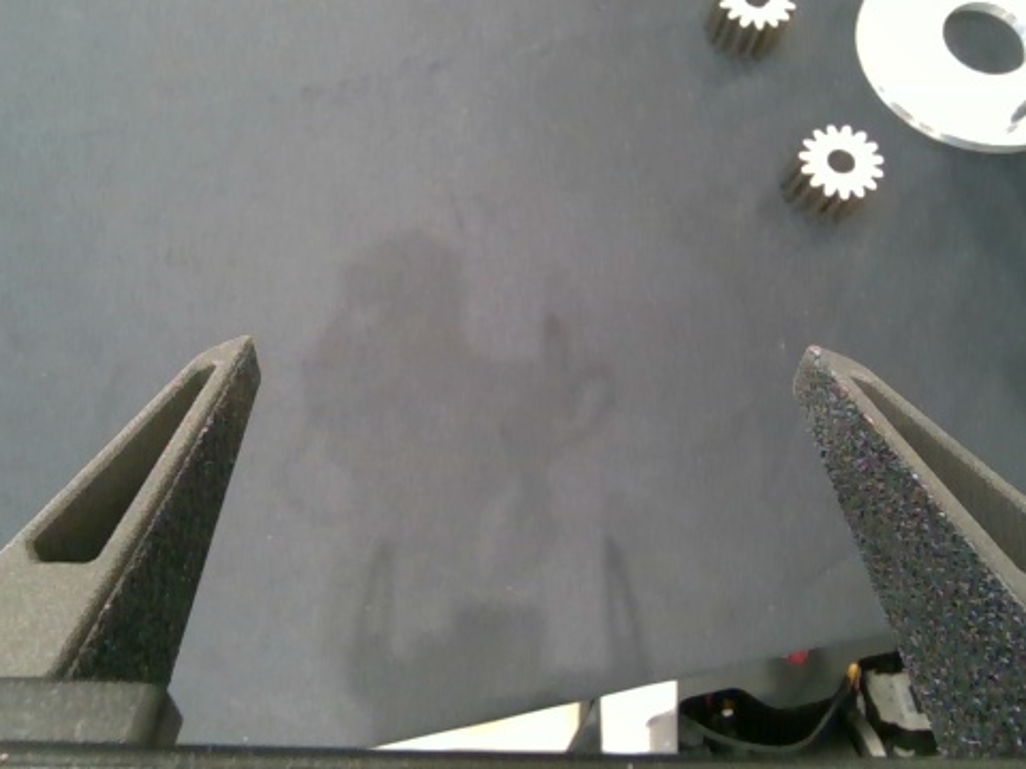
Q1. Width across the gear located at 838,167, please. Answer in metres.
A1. About 0.038m

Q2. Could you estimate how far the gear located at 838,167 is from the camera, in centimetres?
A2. About 35.8cm

